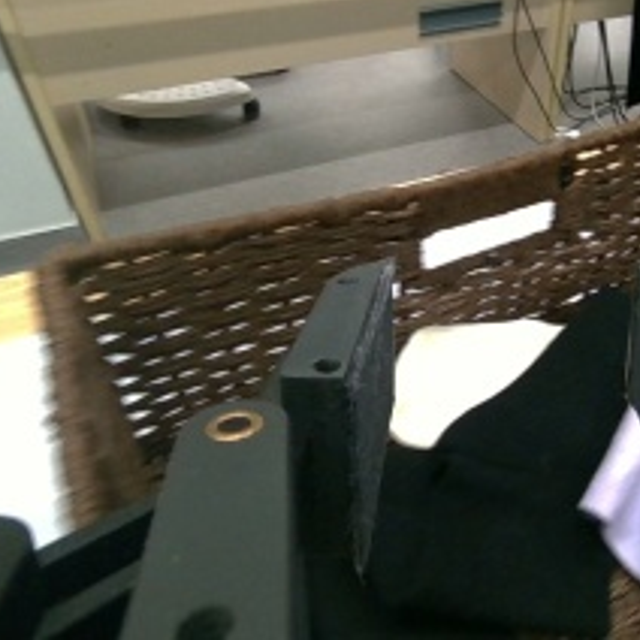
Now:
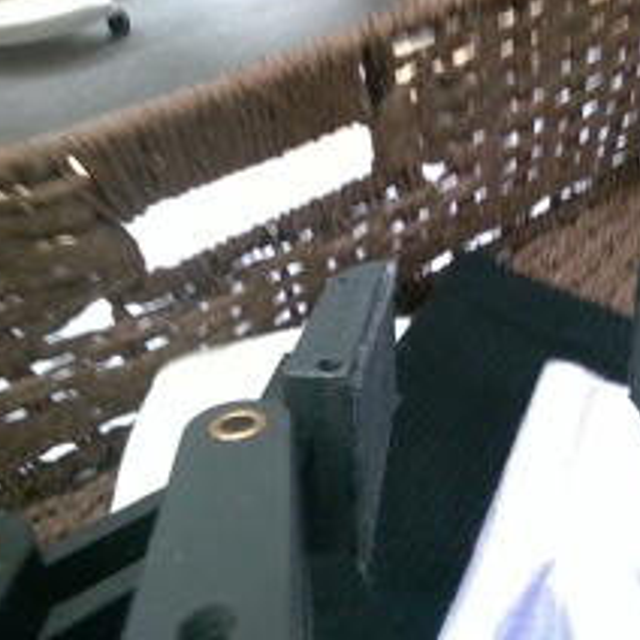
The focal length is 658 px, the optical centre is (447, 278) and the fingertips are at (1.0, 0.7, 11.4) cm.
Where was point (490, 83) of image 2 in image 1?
[626, 183]
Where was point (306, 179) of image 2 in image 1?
[513, 229]
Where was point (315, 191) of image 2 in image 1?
[516, 236]
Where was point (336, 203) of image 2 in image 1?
[527, 246]
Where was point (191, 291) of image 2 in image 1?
[439, 286]
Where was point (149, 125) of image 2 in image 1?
[453, 184]
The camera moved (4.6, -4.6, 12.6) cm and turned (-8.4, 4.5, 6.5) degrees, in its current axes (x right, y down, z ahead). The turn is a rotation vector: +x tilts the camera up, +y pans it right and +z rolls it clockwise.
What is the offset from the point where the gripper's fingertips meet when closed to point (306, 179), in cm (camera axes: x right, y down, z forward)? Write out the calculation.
In image 1: (513, 229)
Lens distortion: small
Without the rotation = (513, 229) rotated by (8.4, -4.5, -6.5) degrees = (450, 126)
Shift in x = 450 - 306 = 144 px
Pixels from centre = 450 - 447 = 3 px
Depth = (focal length * move right - pixels from centre * move ahead) / shift = (658 * 4.6 - 3 * 12.6) / 144 = (3026.8 - 37.8) / 144 = 2989 / 144 = 20.8 cm
Right of the camera = (x - centre x) * depth / focal length = (306 - 447) * 20.8 / 658 = -4.5 cm
Down from the camera = (y - centre y) * depth / focal length = (179 - 278) * 20.8 / 658 = -3.1 cm
Offset = (right, down, depth) - fingertips = (-4.5, -3.1, 20.8) - (1.0, 0.7, 11.4) = (-5.5, -3.8, 9.4) cm
Between the fingers? no
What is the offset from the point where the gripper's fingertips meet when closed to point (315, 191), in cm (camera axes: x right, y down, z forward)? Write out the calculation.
In image 1: (516, 236)
Lens distortion: small
Without the rotation = (516, 236) rotated by (8.4, -4.5, -6.5) degrees = (454, 133)
Shift in x = 454 - 315 = 139 px
Pixels from centre = 454 - 447 = 7 px
Depth = (focal length * move right - pixels from centre * move ahead) / shift = (658 * 4.6 - 7 * 12.6) / 139 = (3026.8 - 88.2) / 139 = 2938.6 / 139 = 21.1 cm
Right of the camera = (x - centre x) * depth / focal length = (315 - 447) * 21.1 / 658 = -4.2 cm
Down from the camera = (y - centre y) * depth / focal length = (191 - 278) * 21.1 / 658 = -2.8 cm
Offset = (right, down, depth) - fingertips = (-4.2, -2.8, 21.1) - (1.0, 0.7, 11.4) = (-5.2, -3.5, 9.7) cm
Between the fingers? no
